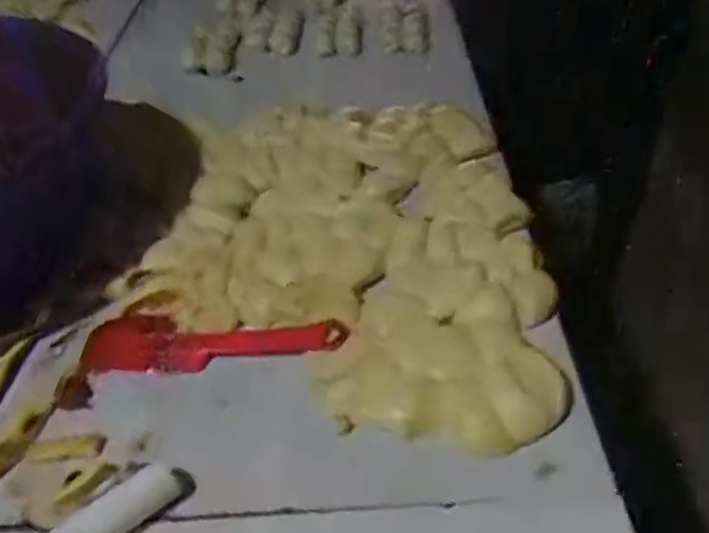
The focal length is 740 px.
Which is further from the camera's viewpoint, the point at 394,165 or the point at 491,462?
the point at 394,165

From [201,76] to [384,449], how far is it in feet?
2.092

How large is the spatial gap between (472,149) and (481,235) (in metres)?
0.140

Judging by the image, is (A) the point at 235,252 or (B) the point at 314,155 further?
(B) the point at 314,155

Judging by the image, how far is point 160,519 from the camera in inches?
17.37

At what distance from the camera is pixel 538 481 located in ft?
1.488

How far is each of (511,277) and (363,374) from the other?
15.3 centimetres

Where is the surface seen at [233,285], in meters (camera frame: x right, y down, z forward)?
(-0.098, 0.016, 0.600)

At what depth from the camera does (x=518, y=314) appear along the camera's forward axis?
560mm

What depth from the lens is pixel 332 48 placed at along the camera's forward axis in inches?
40.67

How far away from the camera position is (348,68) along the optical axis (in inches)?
42.06

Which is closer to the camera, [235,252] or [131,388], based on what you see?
[131,388]

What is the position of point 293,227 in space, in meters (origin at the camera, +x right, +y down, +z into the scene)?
(-0.053, -0.034, 0.641)

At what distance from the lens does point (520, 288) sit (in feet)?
1.884

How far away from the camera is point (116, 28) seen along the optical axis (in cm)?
105.5

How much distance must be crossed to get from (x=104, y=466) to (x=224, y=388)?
3.70 inches

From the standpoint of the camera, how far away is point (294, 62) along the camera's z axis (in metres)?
1.071

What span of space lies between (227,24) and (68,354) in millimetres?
623

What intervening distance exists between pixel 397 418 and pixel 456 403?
4.1cm

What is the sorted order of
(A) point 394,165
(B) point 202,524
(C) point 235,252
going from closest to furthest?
(B) point 202,524, (C) point 235,252, (A) point 394,165

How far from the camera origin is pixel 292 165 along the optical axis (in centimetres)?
73.1

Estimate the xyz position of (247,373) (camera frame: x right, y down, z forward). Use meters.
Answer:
(-0.076, 0.076, 0.527)

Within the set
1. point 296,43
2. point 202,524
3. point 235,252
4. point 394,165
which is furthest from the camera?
point 296,43
